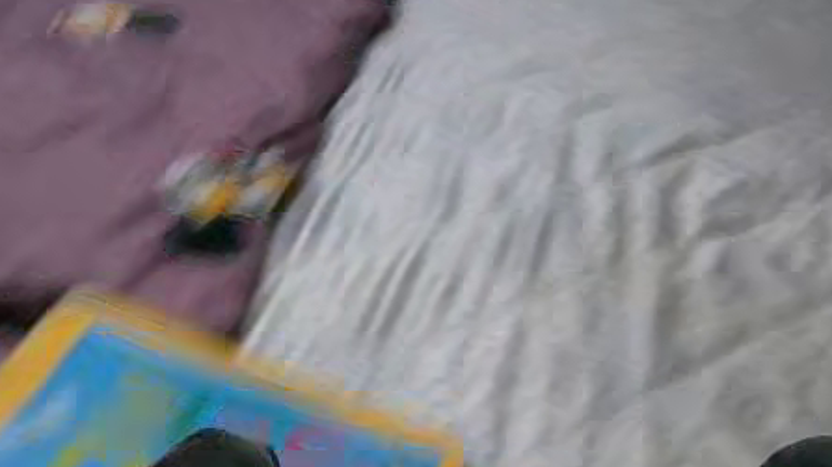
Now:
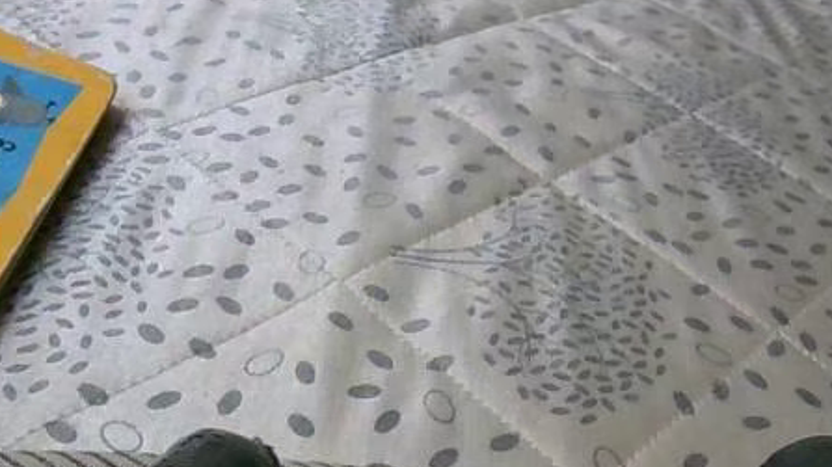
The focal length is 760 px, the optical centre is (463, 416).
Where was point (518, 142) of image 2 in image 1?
out of view
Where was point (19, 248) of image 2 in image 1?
out of view
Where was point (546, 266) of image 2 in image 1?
out of view
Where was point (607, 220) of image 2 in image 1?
out of view
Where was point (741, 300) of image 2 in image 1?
out of view
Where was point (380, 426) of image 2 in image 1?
out of view
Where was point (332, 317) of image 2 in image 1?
out of view
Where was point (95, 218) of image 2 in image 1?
out of view
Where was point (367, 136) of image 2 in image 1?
out of view
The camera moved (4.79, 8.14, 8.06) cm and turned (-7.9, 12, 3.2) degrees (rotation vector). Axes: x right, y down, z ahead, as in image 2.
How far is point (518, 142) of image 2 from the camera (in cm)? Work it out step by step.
Match in image 1: out of view, so can't triangulate
Estimated depth ≈ 29.8 cm
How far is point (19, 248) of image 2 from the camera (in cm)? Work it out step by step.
Match in image 1: out of view, so can't triangulate
Estimated depth ≈ 20.7 cm
